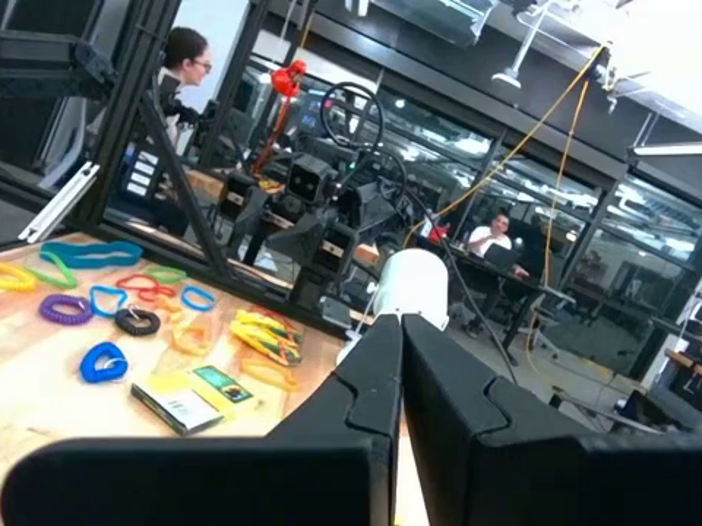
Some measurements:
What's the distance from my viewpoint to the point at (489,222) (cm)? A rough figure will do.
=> approx. 411 centimeters
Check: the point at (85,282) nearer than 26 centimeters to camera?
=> no
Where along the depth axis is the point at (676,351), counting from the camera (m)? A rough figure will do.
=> approx. 3.38 meters
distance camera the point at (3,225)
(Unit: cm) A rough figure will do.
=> approx. 65 centimeters
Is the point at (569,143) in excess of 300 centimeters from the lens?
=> yes
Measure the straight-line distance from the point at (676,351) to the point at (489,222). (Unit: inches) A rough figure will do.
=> approx. 67 inches
